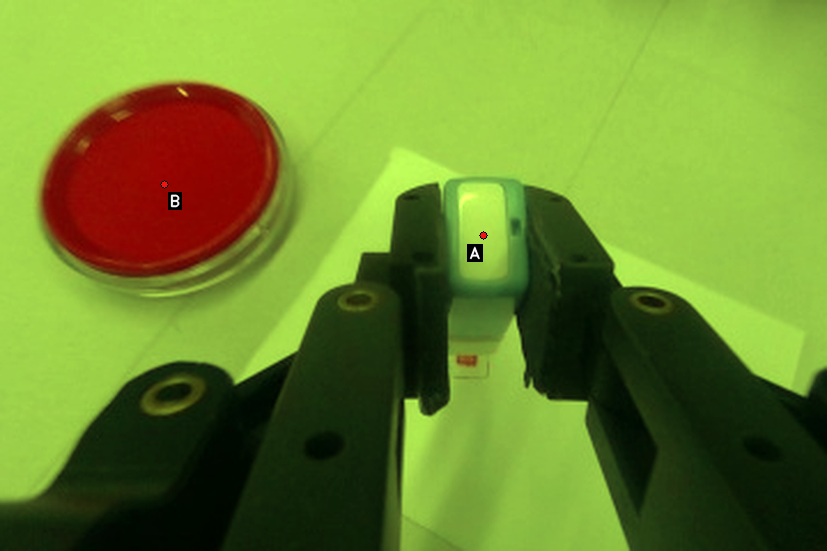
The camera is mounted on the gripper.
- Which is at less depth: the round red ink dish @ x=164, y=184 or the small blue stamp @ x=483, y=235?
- the small blue stamp
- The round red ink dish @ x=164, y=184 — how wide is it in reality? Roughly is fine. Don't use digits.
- seven centimetres
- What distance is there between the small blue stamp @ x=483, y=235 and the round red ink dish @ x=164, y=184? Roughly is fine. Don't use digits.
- twelve centimetres
